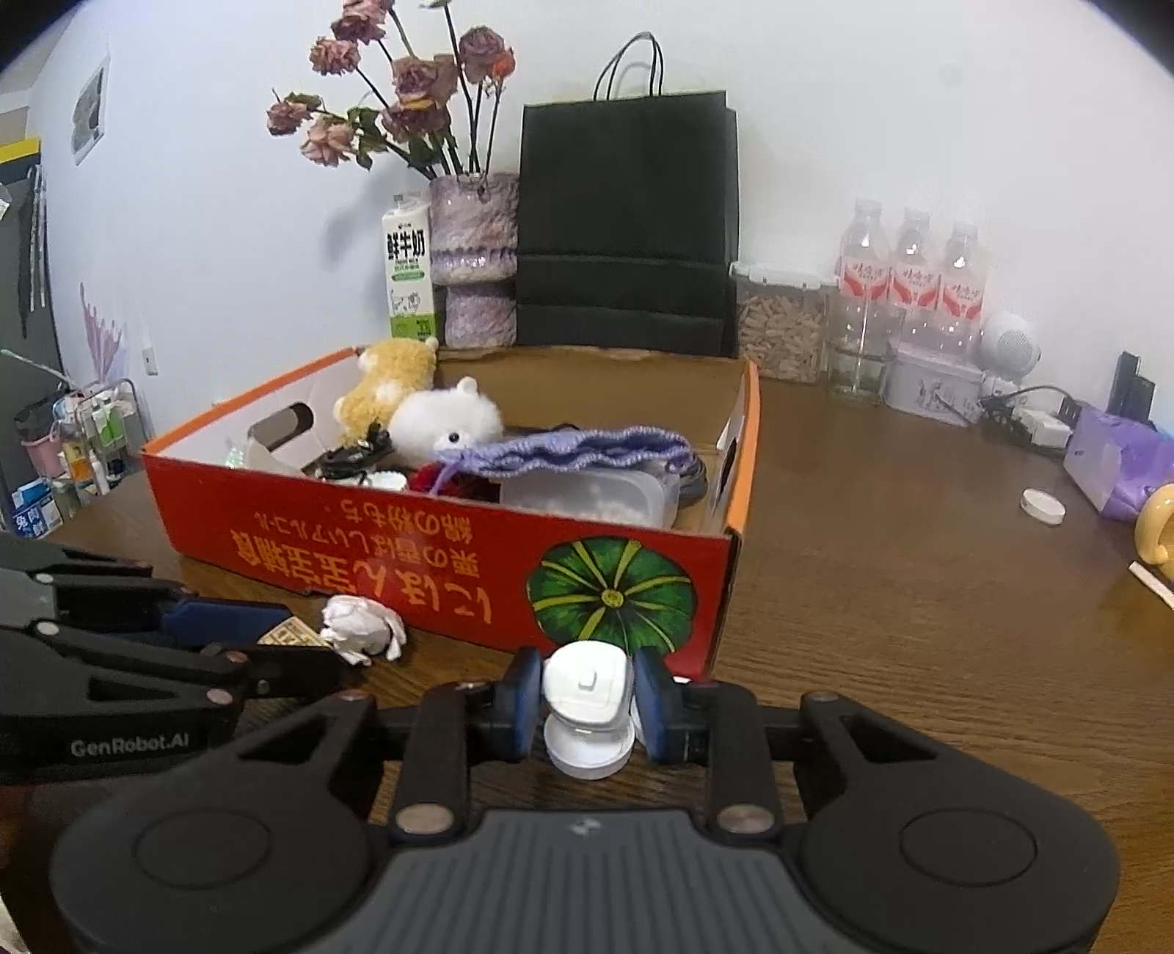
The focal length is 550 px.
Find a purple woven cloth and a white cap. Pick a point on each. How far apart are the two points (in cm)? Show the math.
Purple woven cloth: at (569, 448), depth: about 21.1 cm
White cap: at (585, 677), depth: about 12.8 cm
Offset across the image: about 6.7 cm
Depth offset = 21.1 - 12.8 = 8.3 cm
Total distance = sqrt(offset across the image^2 + depth offset^2) = sqrt(6.7^2 + 8.3^2) = 10.7 cm
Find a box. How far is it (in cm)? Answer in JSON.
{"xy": [470, 571], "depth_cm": 19.8}
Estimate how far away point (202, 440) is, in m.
0.28
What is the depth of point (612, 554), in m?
0.17
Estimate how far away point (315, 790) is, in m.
0.06
